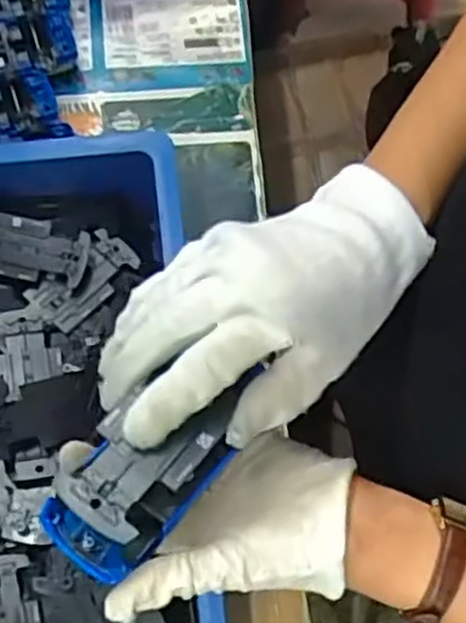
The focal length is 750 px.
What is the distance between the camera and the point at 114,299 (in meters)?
0.578

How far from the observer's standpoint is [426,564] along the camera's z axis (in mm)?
351

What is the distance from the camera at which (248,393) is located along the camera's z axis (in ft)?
1.091

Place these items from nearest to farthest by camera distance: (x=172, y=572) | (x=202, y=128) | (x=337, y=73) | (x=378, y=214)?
1. (x=172, y=572)
2. (x=378, y=214)
3. (x=202, y=128)
4. (x=337, y=73)

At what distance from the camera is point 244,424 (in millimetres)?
334

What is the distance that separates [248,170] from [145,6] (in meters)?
0.201

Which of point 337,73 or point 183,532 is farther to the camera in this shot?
point 337,73

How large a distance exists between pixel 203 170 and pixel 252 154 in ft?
0.159

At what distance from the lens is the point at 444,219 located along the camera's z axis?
1.186ft

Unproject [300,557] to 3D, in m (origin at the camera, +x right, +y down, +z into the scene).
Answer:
(0.030, 0.110, 0.330)

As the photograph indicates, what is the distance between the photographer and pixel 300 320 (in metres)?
0.320

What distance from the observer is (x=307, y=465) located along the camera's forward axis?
367 millimetres

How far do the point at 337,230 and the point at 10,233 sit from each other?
31.3 centimetres

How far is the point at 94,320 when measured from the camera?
0.566 meters

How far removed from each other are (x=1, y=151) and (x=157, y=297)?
272 mm

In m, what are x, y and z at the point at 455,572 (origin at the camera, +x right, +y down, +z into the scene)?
(0.102, 0.120, 0.340)

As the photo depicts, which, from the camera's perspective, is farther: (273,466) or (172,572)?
(273,466)

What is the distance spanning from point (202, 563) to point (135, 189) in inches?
14.30

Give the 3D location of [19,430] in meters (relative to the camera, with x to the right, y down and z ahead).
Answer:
(-0.145, 0.081, 0.510)

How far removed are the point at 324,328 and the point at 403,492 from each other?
105 millimetres

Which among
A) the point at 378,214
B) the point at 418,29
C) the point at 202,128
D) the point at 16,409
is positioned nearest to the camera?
the point at 378,214

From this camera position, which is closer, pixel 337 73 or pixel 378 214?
pixel 378 214

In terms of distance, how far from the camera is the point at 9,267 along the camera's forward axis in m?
0.569
